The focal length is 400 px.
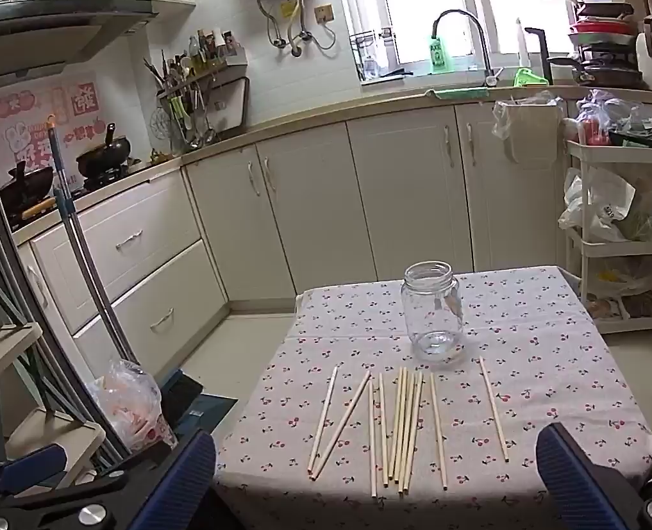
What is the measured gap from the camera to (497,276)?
0.705 meters

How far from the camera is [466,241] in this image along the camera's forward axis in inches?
52.68

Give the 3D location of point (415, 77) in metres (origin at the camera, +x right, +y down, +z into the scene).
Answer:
(0.384, -0.891, 1.668)

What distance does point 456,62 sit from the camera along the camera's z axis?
5.249ft

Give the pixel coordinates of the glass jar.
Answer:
(432, 309)

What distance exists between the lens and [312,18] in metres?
1.673

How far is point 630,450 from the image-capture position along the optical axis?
0.908 feet

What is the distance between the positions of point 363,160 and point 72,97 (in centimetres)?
152.2

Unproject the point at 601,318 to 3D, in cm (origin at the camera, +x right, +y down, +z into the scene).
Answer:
(85.3, 14.1, 100.4)

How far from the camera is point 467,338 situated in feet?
1.834

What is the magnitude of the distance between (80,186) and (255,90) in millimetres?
1001

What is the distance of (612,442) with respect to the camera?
0.970 feet

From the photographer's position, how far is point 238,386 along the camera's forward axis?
132.4cm

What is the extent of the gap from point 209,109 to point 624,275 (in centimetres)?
199.0

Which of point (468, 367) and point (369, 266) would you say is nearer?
point (468, 367)

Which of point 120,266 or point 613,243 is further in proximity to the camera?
point 120,266

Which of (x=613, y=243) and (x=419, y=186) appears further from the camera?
(x=419, y=186)

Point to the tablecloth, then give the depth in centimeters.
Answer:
(534, 354), 47.9 centimeters

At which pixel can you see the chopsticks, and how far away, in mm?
(406,430), 412 mm

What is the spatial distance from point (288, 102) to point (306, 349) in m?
1.600
